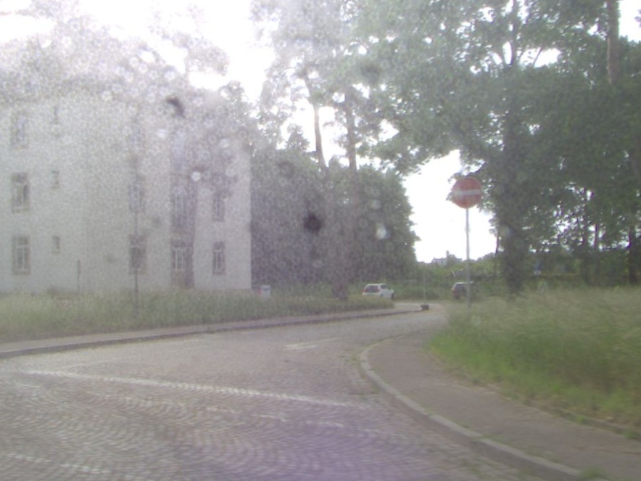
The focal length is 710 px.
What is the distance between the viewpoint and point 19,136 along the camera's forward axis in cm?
4133

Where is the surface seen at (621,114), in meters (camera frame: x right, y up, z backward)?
(6.22, 2.49, -15.72)

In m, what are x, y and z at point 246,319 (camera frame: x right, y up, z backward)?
(-2.86, -2.95, -27.18)

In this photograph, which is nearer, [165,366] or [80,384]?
[80,384]

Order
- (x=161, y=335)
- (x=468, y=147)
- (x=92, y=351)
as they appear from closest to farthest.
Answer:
1. (x=92, y=351)
2. (x=468, y=147)
3. (x=161, y=335)

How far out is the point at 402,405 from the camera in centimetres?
914

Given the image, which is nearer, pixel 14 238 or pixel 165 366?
pixel 165 366

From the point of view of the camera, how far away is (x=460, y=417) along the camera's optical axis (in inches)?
317

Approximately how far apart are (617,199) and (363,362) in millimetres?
8776

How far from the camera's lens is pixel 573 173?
18.4 m

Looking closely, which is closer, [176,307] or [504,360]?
[504,360]

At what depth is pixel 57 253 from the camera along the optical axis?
127 ft

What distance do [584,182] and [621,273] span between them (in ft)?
229

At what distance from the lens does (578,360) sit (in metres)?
8.82

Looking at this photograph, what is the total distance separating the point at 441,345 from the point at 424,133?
4735 millimetres

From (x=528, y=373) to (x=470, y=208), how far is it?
4.98m

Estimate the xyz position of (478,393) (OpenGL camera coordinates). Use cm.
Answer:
(208, -197, -960)

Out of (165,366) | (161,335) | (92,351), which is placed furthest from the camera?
(161,335)

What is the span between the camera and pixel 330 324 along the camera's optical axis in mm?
26785

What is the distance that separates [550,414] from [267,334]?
13433mm

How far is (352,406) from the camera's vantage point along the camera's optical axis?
9266 mm

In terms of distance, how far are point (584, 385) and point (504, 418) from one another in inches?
48.2

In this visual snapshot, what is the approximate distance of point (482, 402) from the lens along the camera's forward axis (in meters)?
8.96
